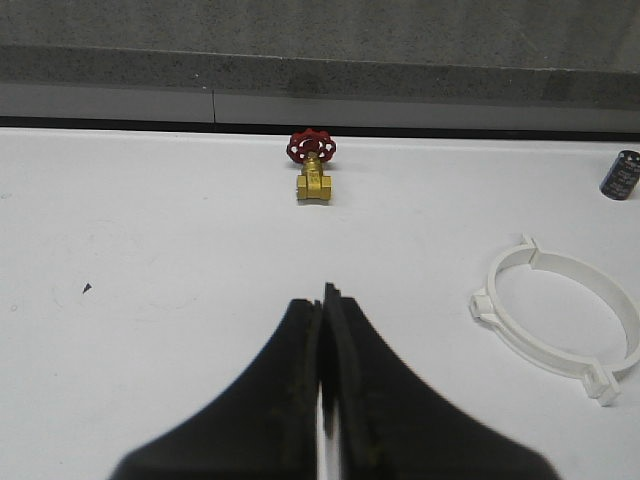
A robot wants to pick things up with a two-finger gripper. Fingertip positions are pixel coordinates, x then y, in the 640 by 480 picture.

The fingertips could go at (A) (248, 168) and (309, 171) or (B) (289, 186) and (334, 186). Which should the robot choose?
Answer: B

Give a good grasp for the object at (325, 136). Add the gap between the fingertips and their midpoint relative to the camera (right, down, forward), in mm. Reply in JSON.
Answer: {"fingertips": [[279, 182], [338, 182]], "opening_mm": 63, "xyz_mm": [-12, -36, 509]}

